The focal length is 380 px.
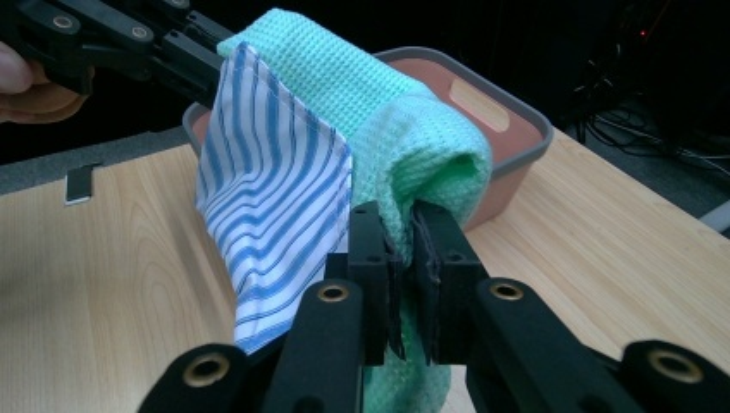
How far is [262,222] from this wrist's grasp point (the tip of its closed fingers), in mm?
53

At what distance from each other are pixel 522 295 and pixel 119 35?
0.165 metres

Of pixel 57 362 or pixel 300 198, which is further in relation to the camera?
pixel 57 362

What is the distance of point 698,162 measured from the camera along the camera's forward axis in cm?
152.3

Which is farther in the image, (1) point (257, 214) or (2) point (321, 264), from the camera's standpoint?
(1) point (257, 214)

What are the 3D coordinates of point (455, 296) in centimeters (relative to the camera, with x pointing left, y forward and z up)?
(-1.8, 7.4, -1.8)

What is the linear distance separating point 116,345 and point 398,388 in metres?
0.257

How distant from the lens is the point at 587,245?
343 mm

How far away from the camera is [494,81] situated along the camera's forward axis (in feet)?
4.972

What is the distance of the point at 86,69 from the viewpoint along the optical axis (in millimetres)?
151

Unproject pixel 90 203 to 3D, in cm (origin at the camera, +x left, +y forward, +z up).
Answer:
(25.7, 34.9, 0.2)

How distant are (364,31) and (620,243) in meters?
1.322

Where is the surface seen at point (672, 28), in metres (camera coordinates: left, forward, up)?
(-1.283, 1.550, 0.741)

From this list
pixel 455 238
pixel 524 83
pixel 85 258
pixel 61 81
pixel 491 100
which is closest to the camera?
pixel 455 238

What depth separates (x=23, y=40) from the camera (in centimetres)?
13.9

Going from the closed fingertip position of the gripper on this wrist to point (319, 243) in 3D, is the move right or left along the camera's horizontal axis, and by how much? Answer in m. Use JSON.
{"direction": "left", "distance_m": 0.023}

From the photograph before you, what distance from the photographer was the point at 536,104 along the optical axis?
1.524 m

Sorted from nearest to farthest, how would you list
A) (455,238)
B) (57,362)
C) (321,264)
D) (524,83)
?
(455,238), (321,264), (57,362), (524,83)

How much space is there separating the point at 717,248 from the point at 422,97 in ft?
1.284

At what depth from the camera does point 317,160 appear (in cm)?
13.2

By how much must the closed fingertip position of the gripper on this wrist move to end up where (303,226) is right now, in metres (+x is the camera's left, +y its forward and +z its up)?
(0.029, 0.012, 0.000)

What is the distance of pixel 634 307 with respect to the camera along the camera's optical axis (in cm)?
30.3

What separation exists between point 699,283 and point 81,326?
1.637 feet

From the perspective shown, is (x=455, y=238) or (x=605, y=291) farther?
(x=605, y=291)

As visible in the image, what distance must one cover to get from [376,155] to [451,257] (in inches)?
1.67

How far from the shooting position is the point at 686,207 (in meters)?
1.368

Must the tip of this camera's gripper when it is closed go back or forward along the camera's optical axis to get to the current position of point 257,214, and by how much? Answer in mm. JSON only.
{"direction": "forward", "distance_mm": 30}
